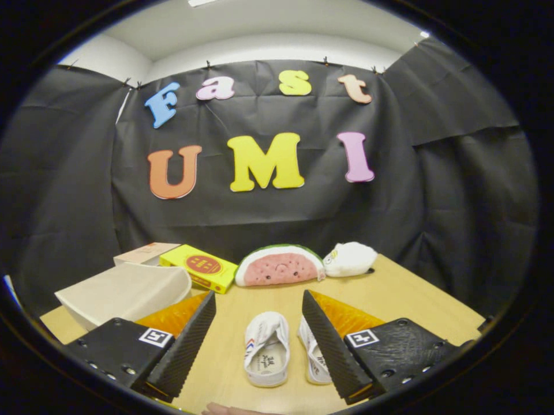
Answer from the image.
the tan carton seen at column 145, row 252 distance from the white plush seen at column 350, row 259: 74.5 cm
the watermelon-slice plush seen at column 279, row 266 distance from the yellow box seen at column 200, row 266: 26.8 cm
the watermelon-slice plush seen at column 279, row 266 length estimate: 26.9 cm
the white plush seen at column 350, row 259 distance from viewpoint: 54.0 cm
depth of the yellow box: 58.1 cm
